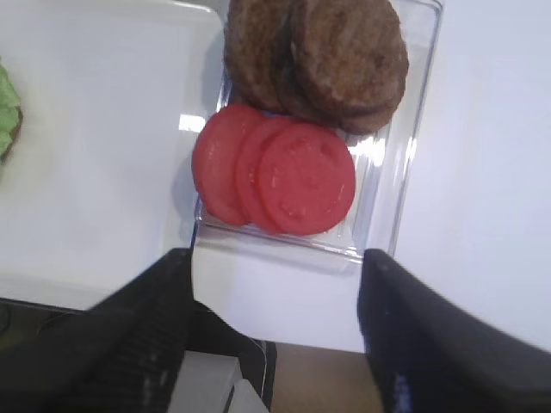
which farther the spot at 93,43 vs the tomato slices seen at 274,177 = the spot at 93,43
depth to the spot at 227,372 = 0.837 meters
relative depth the spot at 506,293 wrt the spot at 242,88 = 0.054 meters
